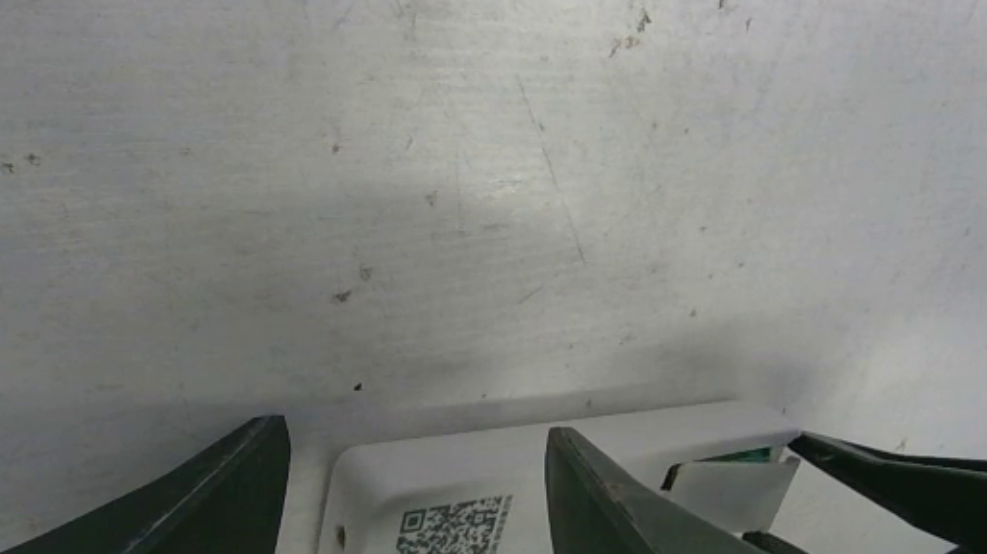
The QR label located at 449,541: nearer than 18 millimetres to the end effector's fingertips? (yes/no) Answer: No.
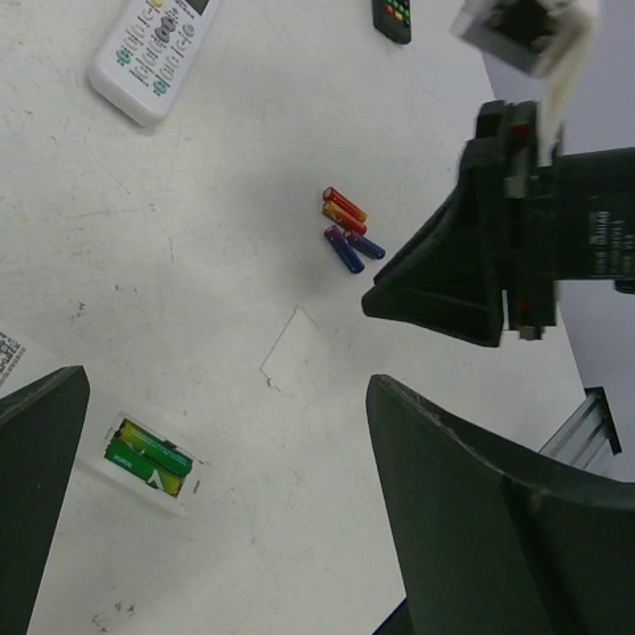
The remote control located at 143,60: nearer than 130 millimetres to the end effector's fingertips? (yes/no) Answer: No.
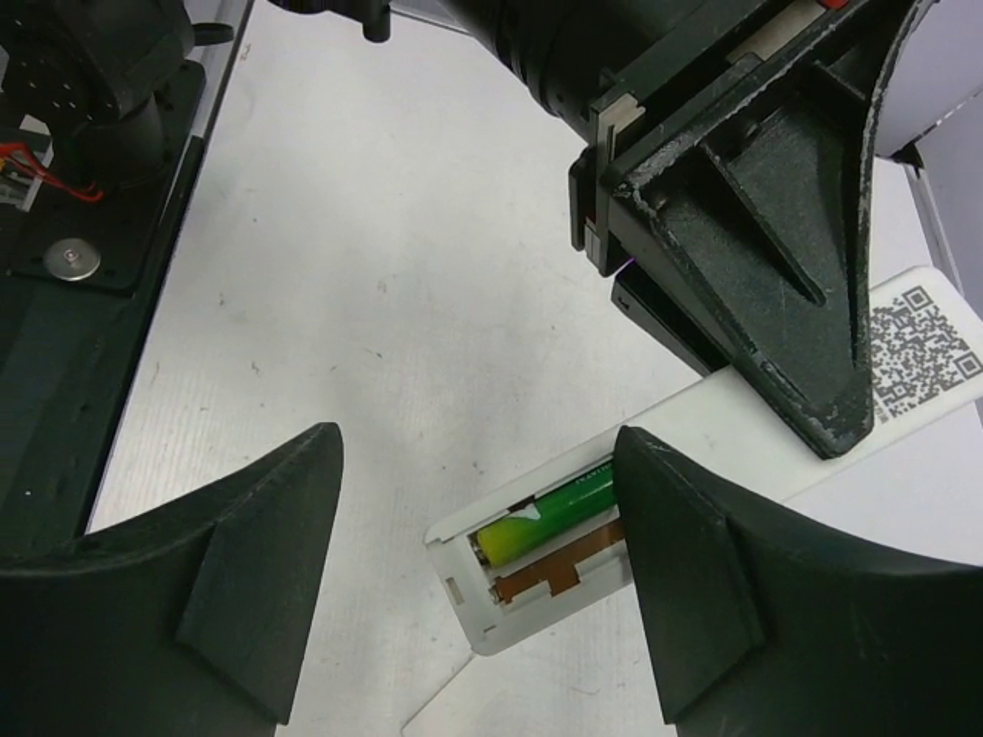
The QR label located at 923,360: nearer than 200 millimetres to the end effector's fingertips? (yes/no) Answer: Yes.
